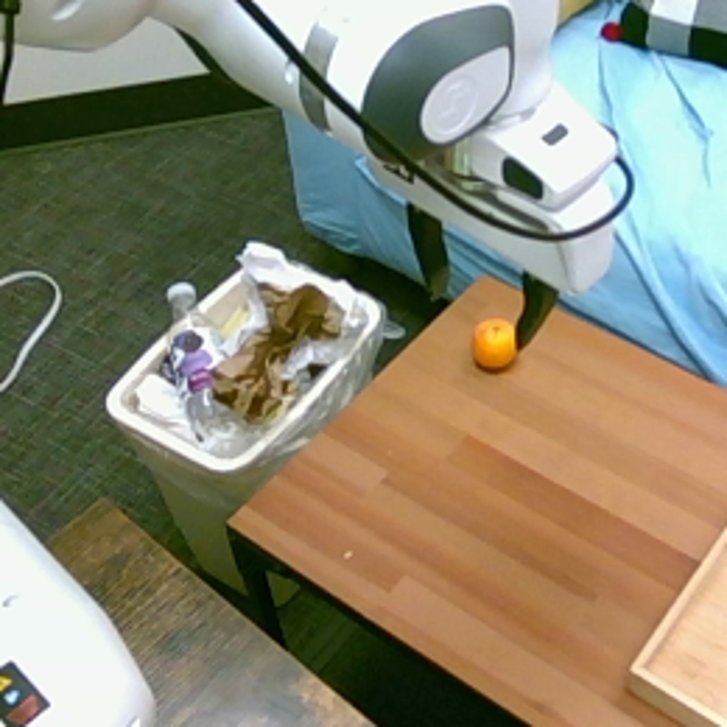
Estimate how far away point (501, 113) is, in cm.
64.2
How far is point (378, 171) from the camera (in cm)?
83.7
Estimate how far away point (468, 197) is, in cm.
78.4
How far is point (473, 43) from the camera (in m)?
0.60
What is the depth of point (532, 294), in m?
0.81
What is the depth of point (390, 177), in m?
0.83
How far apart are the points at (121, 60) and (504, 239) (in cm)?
40.0
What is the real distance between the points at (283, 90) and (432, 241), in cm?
24.5
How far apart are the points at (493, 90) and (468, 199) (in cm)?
16.7
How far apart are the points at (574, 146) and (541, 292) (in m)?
0.13
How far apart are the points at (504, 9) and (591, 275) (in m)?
0.20
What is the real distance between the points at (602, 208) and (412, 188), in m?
0.16
